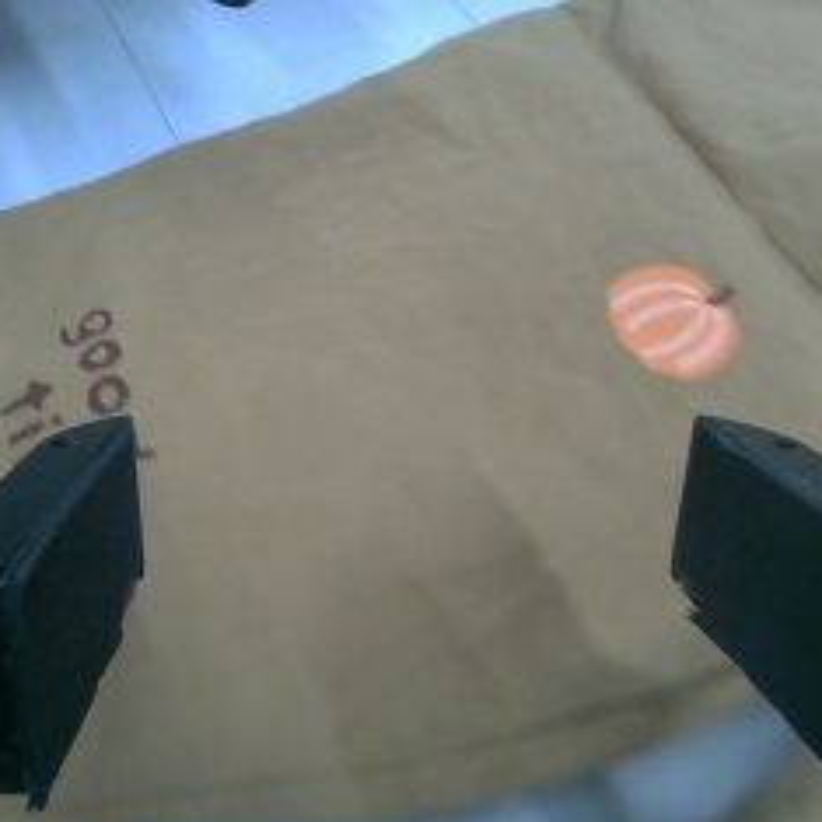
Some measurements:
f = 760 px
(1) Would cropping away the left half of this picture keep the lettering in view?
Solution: No
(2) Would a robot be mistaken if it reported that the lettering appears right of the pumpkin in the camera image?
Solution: Yes
